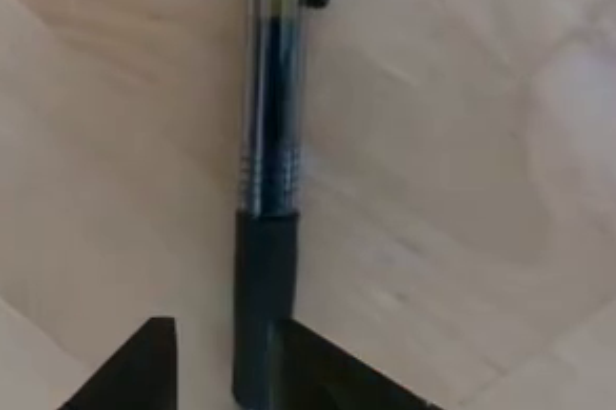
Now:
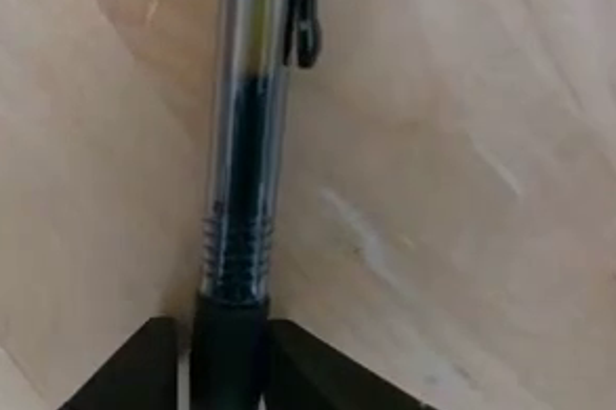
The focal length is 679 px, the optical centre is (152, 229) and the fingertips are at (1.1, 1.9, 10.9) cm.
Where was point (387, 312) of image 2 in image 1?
[334, 209]
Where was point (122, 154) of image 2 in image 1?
[84, 127]
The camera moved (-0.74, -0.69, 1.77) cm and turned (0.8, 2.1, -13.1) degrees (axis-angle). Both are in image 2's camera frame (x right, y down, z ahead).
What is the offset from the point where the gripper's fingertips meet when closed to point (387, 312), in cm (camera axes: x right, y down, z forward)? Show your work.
In image 1: (334, 209)
Lens distortion: small
Without the rotation = (334, 209) rotated by (-0.8, -2.1, 13.1) degrees = (307, 257)
Parallax in x = 307 - 387 = -80 px
Pixels from centre = 307 - 152 = 155 px
Depth = (focal length * move right - pixels from centre * move ahead) / parallax = (679 * (-0.74) - 155 * 1.77) / (-80) = (-502.46 - 274.35) / (-80) = -776.81 / (-80) = 9.7 cm
Right of the camera = (x - centre x) * depth / focal length = (387 - 152) * 9.7 / 679 = 3.4 cm
Down from the camera = (y - centre y) * depth / focal length = (312 - 229) * 9.7 / 679 = 1.2 cm
From the fingertips = (right, down, depth) - fingertips = (3.4, 1.2, 9.7) - (1.1, 1.9, 10.9) = (2.3, -0.7, -1.2) cm
Between the fingers? maybe
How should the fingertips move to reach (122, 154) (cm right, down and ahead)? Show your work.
In image 1: (84, 127)
Lens distortion: small
Without the rotation = (84, 127) rotated by (-0.8, -2.1, 13.1) degrees = (83, 121)
Parallax in x = 83 - 122 = -39 px
Pixels from centre = 83 - 152 = -69 px
Depth = (focal length * move right - pixels from centre * move ahead) / parallax = (679 * (-0.74) - (-69) * 1.77) / (-39) = (-502.46 - (-122.13)) / (-39) = -380.33 / (-39) = 9.8 cm
Right of the camera = (x - centre x) * depth / focal length = (122 - 152) * 9.8 / 679 = -0.4 cm
Down from the camera = (y - centre y) * depth / focal length = (154 - 229) * 9.8 / 679 = -1.1 cm
From the fingertips = (right, down, depth) - fingertips = (-0.4, -1.1, 9.8) - (1.1, 1.9, 10.9) = (-1.5, -3.0, -1.1) cm
Between the fingers? no
